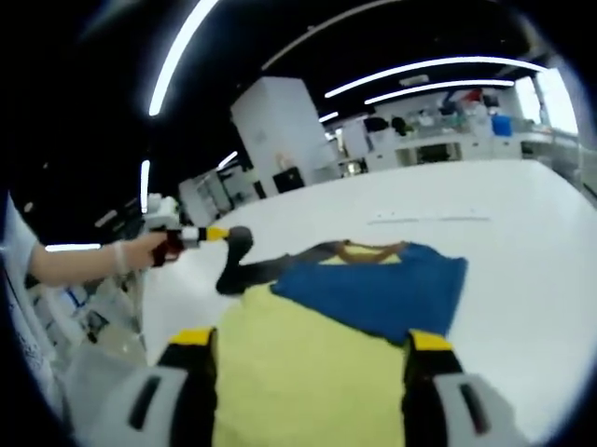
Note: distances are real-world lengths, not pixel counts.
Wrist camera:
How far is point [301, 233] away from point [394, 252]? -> About 31.8 cm.
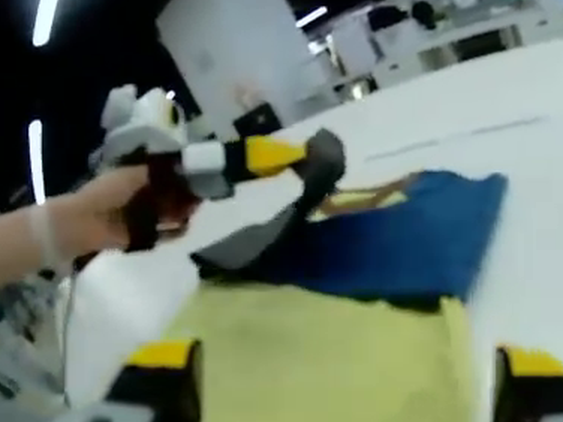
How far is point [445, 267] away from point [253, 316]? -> About 18.6 cm.
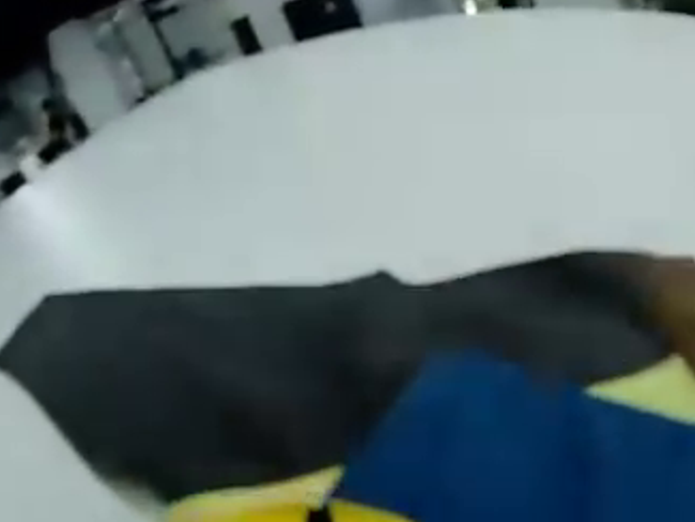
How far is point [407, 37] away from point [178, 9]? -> About 507.7 cm.
